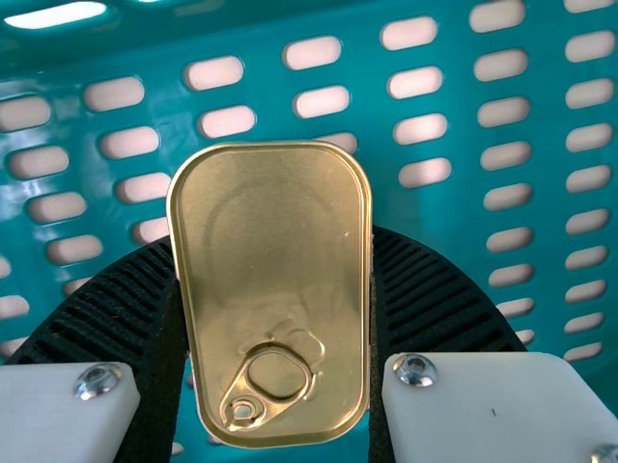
**Question:** For this image, determine the depth of the spot at [113, 306]. In centimetres, please.
**Answer:** 9.3 centimetres

**Question:** For this image, determine the depth of the can at [270, 231]. In centimetres, please.
**Answer:** 10.5 centimetres

**Question:** For this image, determine the depth of the spot at [521, 136]. In centimetres, please.
**Answer:** 15.2 centimetres

**Question:** For this image, determine the depth of the spot at [601, 242]. In centimetres, please.
**Answer:** 17.0 centimetres

**Question:** For this image, determine the depth of the spot at [484, 124]. In centimetres, please.
**Answer:** 14.9 centimetres

**Question:** For this image, determine the depth of the spot at [408, 27]. In centimetres, please.
**Answer:** 13.5 centimetres

**Question:** If I'm looking through this camera, how far away is the spot at [21, 416], in centimetres?
**Answer:** 6.2 centimetres

